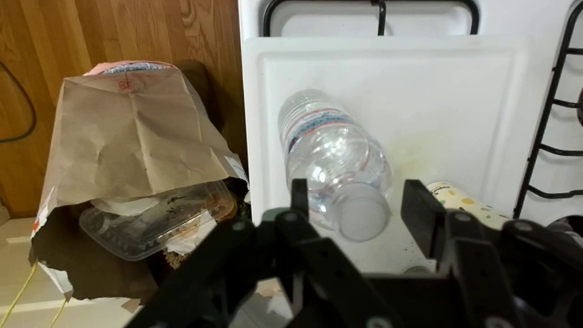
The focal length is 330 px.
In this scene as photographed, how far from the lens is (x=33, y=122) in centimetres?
128.0

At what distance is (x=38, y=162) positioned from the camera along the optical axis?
4.381 ft

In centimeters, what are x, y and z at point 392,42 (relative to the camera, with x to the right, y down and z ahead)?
(9.3, -11.6, 31.7)

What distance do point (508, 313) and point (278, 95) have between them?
28.2cm

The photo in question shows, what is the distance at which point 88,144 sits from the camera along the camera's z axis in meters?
0.491

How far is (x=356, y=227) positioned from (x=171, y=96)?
23.00 inches

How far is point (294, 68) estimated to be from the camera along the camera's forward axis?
32.0cm

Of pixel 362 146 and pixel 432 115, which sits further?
pixel 432 115

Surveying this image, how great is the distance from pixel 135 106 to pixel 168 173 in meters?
0.172

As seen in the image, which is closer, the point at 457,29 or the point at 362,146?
the point at 362,146

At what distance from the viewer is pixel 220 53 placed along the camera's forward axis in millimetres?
1246

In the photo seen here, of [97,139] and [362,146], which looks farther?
[97,139]

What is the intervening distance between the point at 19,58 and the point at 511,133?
151.5 centimetres

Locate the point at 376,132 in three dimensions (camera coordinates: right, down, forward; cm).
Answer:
(8.7, -3.5, 35.2)

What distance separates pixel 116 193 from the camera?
0.440 metres

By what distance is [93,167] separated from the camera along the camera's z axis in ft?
1.491

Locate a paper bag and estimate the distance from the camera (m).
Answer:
[132,137], 0.514 m

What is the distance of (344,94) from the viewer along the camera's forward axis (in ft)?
1.093
